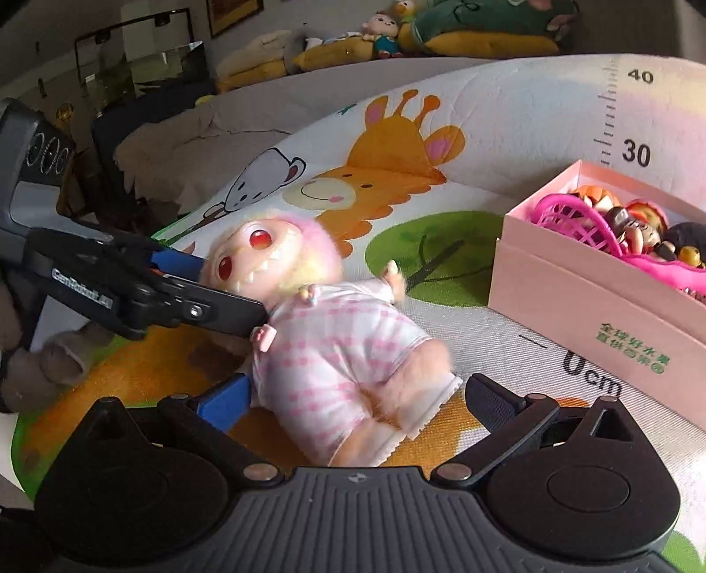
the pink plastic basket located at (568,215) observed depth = 15.7 cm
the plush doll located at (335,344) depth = 12.4 cm
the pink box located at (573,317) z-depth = 15.7 cm
